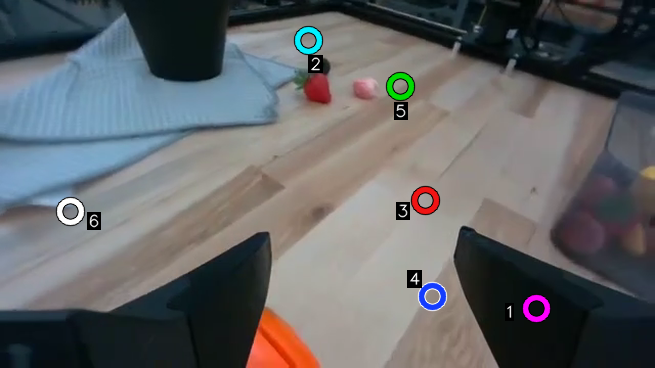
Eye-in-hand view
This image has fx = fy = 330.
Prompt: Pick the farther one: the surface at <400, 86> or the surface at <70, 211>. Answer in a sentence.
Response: That's the surface at <400, 86>.

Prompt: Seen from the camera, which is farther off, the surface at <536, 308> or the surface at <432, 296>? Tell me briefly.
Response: The surface at <432, 296>.

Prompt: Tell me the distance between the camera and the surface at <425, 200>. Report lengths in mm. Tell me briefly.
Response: Estimated at 285 millimetres.

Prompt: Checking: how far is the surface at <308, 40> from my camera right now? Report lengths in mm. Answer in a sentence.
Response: That's 593 millimetres.

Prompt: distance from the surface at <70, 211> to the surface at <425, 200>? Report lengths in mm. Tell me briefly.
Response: Around 266 millimetres.

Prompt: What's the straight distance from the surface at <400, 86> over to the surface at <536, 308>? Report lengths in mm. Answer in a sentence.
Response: The distance is about 448 millimetres.

